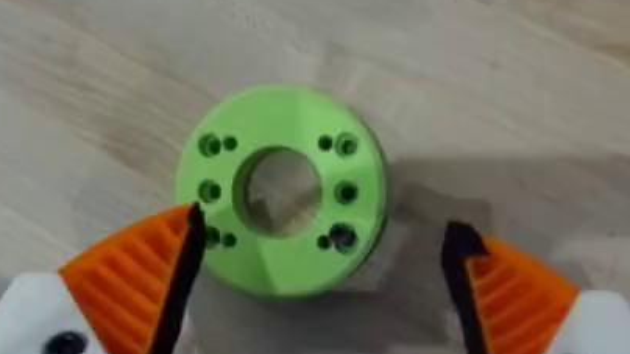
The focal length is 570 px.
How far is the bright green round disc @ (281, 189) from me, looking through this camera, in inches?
That's 10 inches.

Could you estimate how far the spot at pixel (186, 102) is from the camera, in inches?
10 inches, roughly.

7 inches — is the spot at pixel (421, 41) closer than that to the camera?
No

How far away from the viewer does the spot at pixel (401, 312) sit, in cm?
I'd estimate 24 centimetres.

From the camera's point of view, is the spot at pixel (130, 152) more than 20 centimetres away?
Yes

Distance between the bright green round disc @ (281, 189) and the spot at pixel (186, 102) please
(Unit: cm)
~6 centimetres

